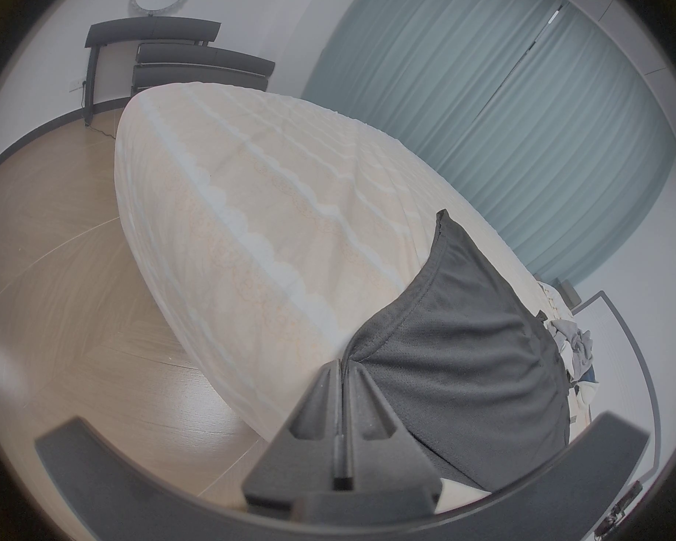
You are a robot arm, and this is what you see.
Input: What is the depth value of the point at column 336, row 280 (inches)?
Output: approx. 5.0 inches
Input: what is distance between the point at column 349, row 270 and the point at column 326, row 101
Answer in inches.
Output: approx. 88.3 inches
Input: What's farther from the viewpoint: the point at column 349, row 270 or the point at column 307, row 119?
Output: the point at column 307, row 119
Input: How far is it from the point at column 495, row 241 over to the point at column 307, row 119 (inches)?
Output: approx. 33.3 inches
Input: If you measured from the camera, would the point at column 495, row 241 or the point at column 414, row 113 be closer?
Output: the point at column 495, row 241
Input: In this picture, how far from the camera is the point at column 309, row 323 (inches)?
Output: approx. 4.2 inches
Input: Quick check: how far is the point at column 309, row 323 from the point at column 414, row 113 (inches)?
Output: approx. 72.2 inches
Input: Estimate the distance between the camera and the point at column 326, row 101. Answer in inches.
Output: approx. 61.2 inches
